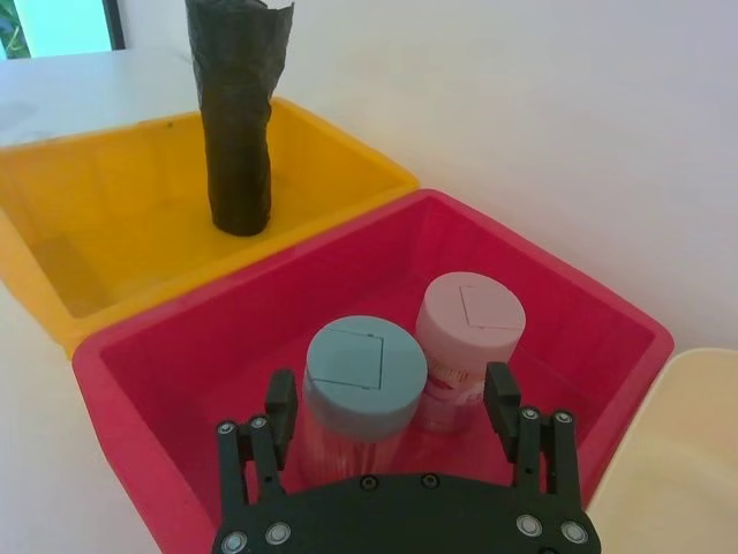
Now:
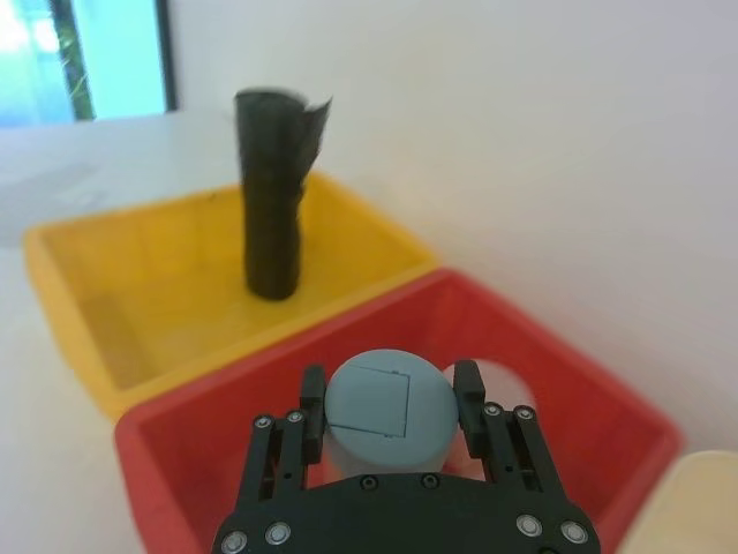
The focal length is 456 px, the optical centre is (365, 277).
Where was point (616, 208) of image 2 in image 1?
[551, 153]
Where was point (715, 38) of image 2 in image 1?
out of view
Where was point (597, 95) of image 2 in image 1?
[529, 42]
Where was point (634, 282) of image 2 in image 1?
[570, 224]
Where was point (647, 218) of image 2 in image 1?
[579, 161]
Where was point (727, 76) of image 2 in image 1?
[643, 18]
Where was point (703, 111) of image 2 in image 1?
[624, 53]
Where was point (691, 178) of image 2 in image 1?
[616, 118]
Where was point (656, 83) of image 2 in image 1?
[582, 28]
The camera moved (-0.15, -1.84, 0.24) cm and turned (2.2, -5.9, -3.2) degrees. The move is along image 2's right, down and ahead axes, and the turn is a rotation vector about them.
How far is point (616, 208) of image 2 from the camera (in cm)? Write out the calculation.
In image 1: (551, 153)
Lens distortion: small
With the camera's turn undone = (551, 153) rotated by (-2.2, 5.9, 3.2) degrees = (613, 178)
Shift in y = 178 − 208 = -30 px
Pixels from centre = 178 − 277 = -99 px
Depth = (focal length × move down − pixels from centre × move ahead) / shift = (456 × (-1.84) − (-99) × 0.24) / (-30) = (-839.04 − (-23.76)) / (-30) = -815.28 / (-30) = 27.2 cm
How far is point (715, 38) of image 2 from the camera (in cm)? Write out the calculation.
In image 1: out of view, so can't triangulate
Depth by eye ≈ 21.3 cm
